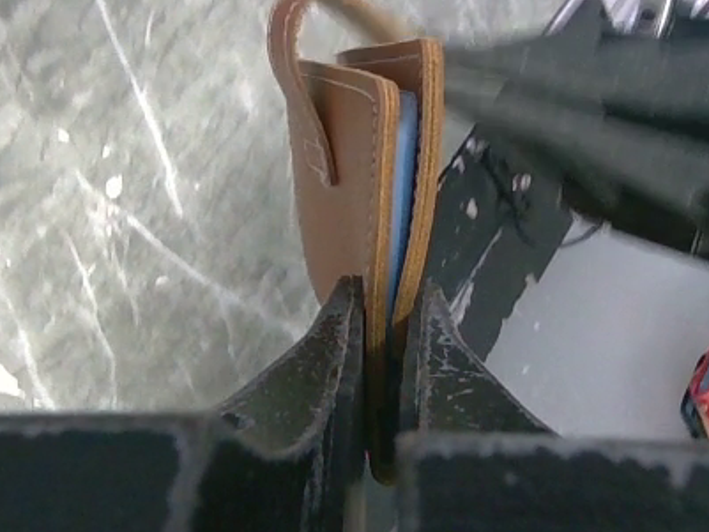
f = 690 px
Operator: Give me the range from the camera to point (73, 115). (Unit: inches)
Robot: 12
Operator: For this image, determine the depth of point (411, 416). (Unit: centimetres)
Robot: 8
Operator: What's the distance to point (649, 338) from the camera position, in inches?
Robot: 25
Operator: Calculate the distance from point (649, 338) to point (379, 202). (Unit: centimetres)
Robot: 58
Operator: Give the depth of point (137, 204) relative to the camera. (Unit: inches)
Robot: 12
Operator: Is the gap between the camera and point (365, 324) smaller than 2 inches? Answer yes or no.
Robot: no
